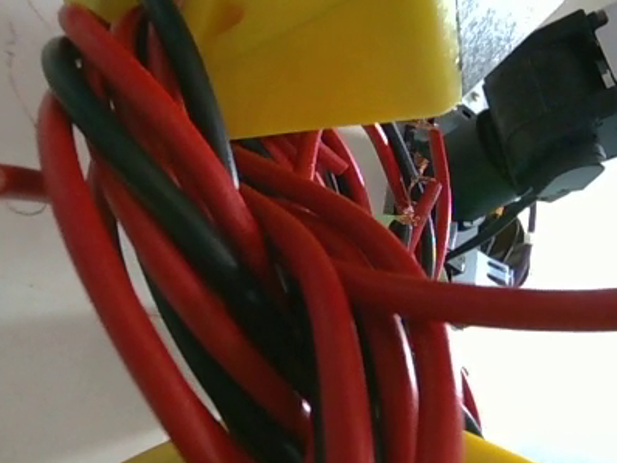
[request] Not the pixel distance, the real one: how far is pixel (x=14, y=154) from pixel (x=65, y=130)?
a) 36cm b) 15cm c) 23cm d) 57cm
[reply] c
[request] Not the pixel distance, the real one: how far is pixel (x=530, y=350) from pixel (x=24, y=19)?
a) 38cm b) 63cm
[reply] a
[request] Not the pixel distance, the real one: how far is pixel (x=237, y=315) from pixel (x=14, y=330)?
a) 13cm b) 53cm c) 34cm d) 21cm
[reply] d
